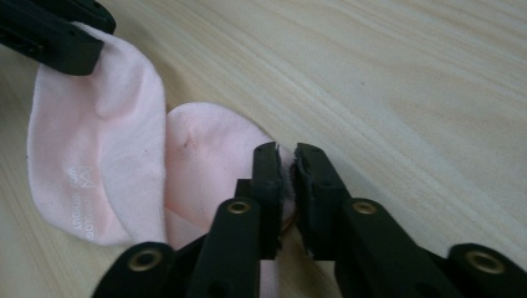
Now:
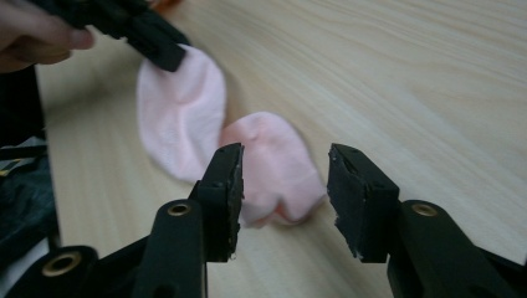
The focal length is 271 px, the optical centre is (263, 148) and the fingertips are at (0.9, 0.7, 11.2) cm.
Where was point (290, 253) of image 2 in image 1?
out of view
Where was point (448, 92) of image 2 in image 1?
[435, 107]
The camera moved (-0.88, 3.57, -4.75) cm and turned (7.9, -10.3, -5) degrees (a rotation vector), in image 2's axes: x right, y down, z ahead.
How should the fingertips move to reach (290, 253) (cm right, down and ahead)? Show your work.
Same point in image 1: out of view, so can't triangulate
Depth by eye ≈ 13.6 cm
Right of the camera = (x − centre x) × depth / focal length = (290 − 263) × 13.6 / 271 = 1.4 cm
Down from the camera = (y − centre y) × depth / focal length = (253 − 148) × 13.6 / 271 = 5.3 cm
From the fingertips = (right, down, depth) − fingertips = (1.4, 5.3, 13.6) − (0.9, 0.7, 11.2) = (0.5, 4.6, 2.4) cm
Between the fingers? no
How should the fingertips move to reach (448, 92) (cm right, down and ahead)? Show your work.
Same point in image 1: (435, 107)
Lens distortion: small
Corrected for the turn = (435, 107) rotated by (-7.9, 10.3, 5) degrees = (513, 161)
Disparity in y = 161 − 92 = 69 px
Pixels from centre = 161 − 148 = 13 px
Depth = (focal length × move down − pixels from centre × move ahead) / disparity = (271 × 3.57 − 13 × (-4.75)) / 69 = (967.47 − (-61.75)) / 69 = 1029.22 / 69 = 14.9 cm
Right of the camera = (x − centre x) × depth / focal length = (448 − 263) × 14.9 / 271 = 10.2 cm
Down from the camera = (y − centre y) × depth / focal length = (92 − 148) × 14.9 / 271 = -3.1 cm
From the fingertips = (right, down, depth) − fingertips = (10.2, -3.1, 14.9) − (0.9, 0.7, 11.2) = (9.3, -3.8, 3.7) cm
Between the fingers? no
